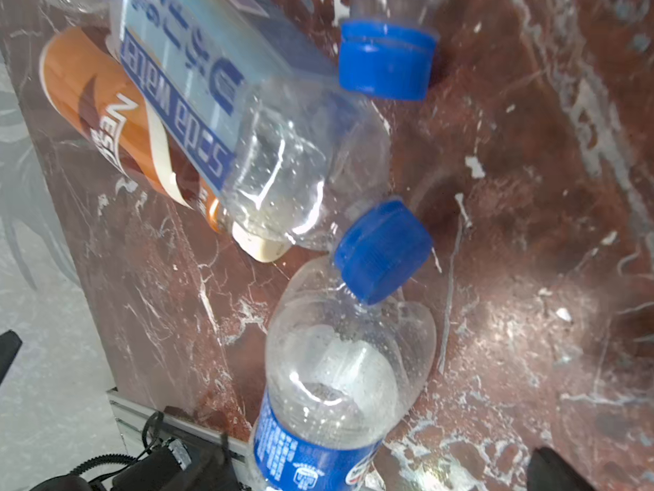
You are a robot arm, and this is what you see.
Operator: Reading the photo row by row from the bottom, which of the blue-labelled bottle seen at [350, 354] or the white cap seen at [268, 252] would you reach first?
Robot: the blue-labelled bottle
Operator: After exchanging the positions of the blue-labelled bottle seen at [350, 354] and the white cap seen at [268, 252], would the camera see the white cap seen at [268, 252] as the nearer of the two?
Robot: yes
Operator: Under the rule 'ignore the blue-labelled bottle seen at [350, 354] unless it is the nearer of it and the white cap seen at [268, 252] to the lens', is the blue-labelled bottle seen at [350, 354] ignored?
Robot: no
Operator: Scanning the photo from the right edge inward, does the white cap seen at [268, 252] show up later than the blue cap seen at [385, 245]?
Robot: yes
